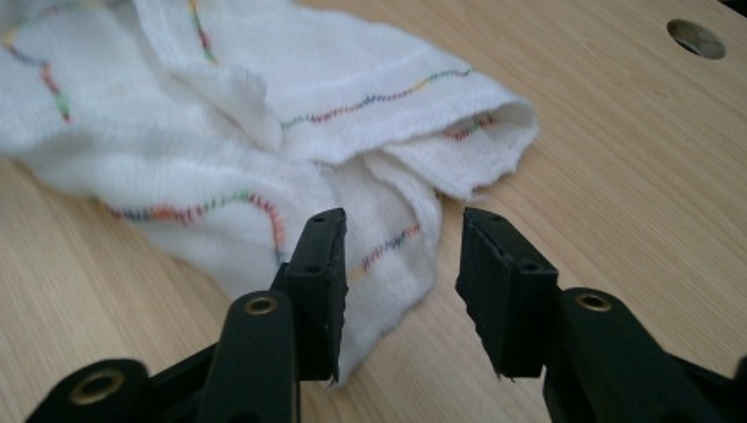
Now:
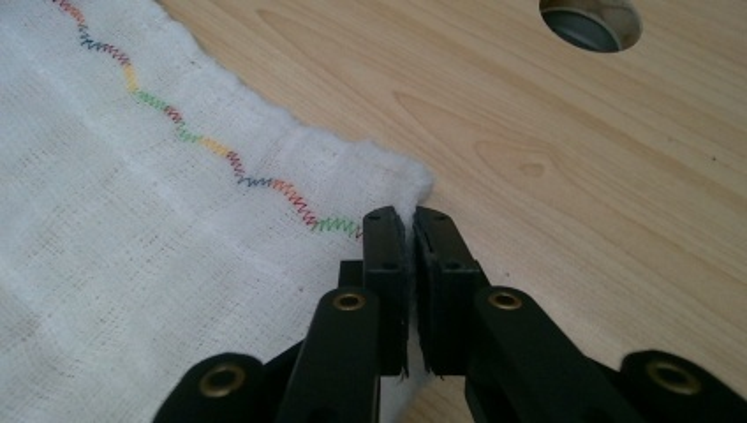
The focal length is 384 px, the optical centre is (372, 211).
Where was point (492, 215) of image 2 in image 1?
[643, 108]
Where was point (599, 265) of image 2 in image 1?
[701, 142]
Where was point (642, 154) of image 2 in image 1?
[727, 105]
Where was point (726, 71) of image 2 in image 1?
out of view
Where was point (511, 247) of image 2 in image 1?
[654, 123]
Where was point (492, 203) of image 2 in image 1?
[643, 103]
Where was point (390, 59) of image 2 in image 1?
[584, 30]
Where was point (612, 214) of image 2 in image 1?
[709, 124]
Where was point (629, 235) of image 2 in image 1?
[718, 135]
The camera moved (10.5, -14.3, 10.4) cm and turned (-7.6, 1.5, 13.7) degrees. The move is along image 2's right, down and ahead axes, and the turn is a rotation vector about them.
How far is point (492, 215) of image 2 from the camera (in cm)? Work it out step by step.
In image 1: (643, 108)
Lens distortion: small
Without the rotation = (643, 108) rotated by (7.6, -1.5, -13.7) degrees = (604, -10)
Disparity in y = -10 - 215 = -225 px
Pixels from centre = -10 - 211 = -221 px
Depth = (focal length * move down - pixels from centre * move ahead) / disparity = (384 * (-14.3) - (-221) * 10.4) / (-225) = (-5491.2 - (-2298.4)) / (-225) = -3192.8 / (-225) = 14.2 cm
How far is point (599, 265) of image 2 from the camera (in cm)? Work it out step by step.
In image 1: (701, 142)
Lens distortion: small
Without the rotation = (701, 142) rotated by (7.6, -1.5, -13.7) degrees = (667, 12)
Disparity in y = 12 - 265 = -253 px
Pixels from centre = 12 - 211 = -199 px
Depth = (focal length * move down - pixels from centre * move ahead) / disparity = (384 * (-14.3) - (-199) * 10.4) / (-253) = (-5491.2 - (-2069.6)) / (-253) = -3421.6 / (-253) = 13.5 cm
